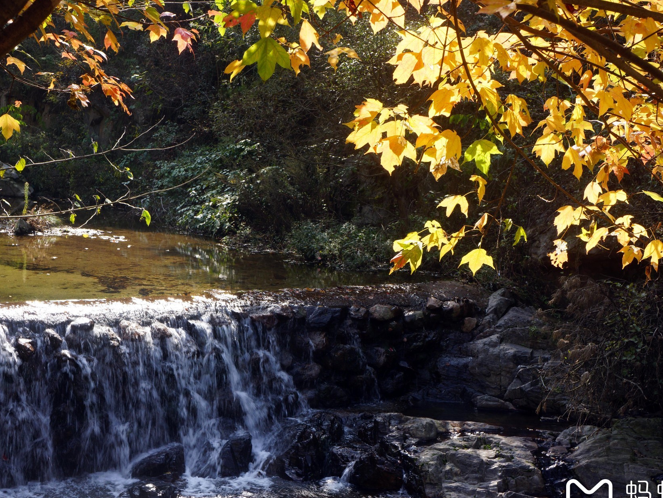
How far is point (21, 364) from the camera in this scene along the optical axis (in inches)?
222

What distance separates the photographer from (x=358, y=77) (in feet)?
35.7

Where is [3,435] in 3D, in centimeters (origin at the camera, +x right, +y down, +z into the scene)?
(-304, 173, 536)

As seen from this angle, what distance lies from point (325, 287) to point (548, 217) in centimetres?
333

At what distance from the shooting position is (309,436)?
5.62 m

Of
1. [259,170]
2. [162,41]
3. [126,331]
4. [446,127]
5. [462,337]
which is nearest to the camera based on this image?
[126,331]

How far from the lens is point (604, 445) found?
5223 millimetres

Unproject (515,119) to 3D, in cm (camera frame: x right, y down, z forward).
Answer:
(72, -51, 236)

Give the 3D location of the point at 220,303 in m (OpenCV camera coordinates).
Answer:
(-1.34, 0.65, 7.12)

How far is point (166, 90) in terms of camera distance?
53.3 feet

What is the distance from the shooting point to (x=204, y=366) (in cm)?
652

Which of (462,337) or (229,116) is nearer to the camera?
(462,337)

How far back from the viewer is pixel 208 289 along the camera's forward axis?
306 inches

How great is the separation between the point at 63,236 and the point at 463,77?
10.8 metres

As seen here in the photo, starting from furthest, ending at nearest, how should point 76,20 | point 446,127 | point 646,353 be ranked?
point 446,127
point 646,353
point 76,20

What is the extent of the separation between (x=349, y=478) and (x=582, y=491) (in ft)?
6.36

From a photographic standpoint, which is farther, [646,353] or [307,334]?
[307,334]

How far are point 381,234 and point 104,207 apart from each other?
977cm

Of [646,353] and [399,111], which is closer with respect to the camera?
[399,111]

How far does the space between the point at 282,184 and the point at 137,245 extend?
3059 mm

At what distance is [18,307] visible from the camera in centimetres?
609

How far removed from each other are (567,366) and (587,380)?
28 cm

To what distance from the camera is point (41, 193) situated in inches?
650
